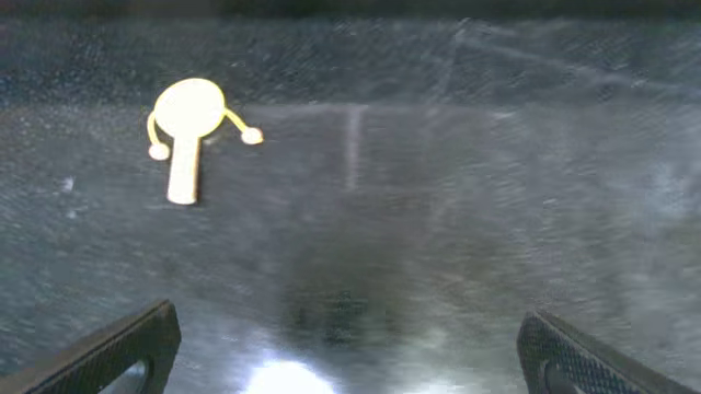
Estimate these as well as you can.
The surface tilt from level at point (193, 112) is 7°.
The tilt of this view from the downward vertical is 17°.
